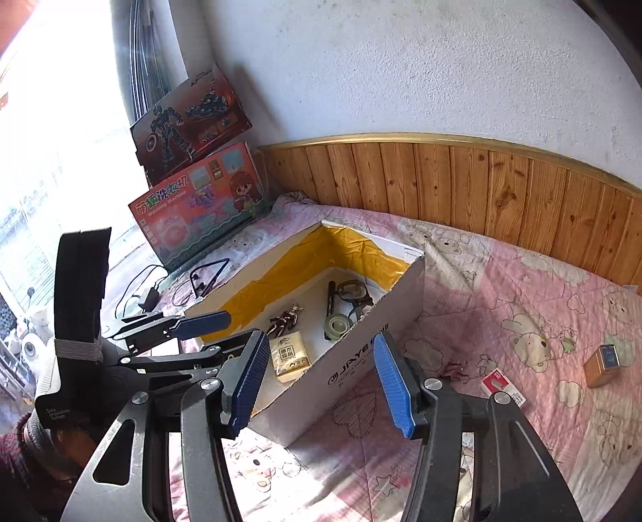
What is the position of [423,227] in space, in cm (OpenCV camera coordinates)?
(25.5, -11.0, 56.8)

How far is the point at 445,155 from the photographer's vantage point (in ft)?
1.48

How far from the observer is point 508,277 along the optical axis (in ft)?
1.24

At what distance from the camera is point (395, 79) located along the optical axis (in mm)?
407

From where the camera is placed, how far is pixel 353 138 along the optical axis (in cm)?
58.5

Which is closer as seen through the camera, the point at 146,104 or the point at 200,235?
the point at 200,235

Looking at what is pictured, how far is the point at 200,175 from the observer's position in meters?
0.73

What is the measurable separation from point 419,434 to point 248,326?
1.325ft

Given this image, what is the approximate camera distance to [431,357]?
31.7 cm

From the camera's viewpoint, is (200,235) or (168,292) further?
(200,235)

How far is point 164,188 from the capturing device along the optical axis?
656 millimetres

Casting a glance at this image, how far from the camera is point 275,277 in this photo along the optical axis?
1.450 ft

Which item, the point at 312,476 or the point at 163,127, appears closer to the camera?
the point at 312,476

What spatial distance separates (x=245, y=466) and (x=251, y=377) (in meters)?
0.27

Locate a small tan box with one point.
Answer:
(601, 365)

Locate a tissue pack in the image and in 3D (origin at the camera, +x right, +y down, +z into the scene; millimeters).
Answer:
(289, 355), at (-47, 124, 351)

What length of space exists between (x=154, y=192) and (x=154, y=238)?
152 mm

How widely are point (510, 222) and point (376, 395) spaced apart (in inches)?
18.24

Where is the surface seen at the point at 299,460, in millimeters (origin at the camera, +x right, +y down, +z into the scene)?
(-27, 234, 242)
